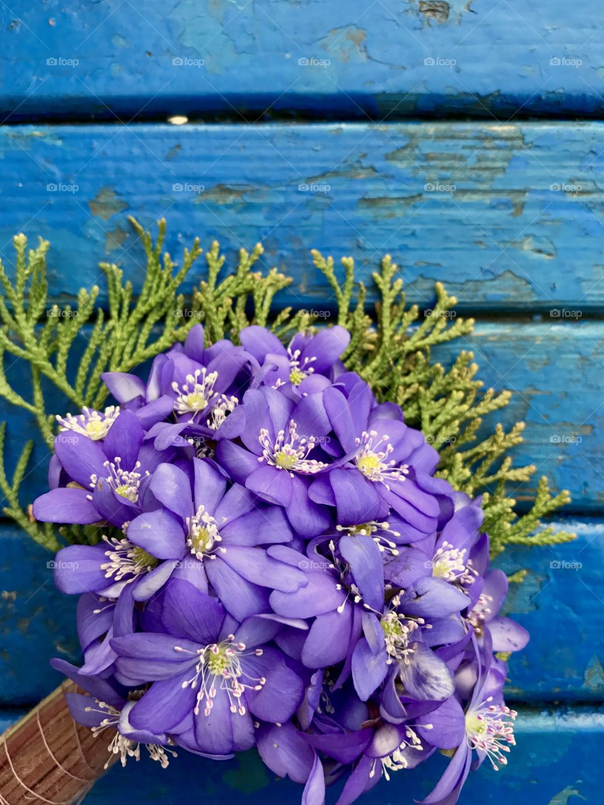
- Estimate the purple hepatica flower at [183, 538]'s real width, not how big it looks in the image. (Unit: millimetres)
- 23 millimetres.
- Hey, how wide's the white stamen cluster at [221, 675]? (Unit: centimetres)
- 1.2 centimetres.
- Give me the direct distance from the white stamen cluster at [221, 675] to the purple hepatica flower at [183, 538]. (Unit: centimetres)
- 2.1 centimetres.
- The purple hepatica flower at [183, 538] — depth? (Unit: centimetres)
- 13.0 centimetres.
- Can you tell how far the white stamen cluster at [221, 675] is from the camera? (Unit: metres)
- 0.133 metres.
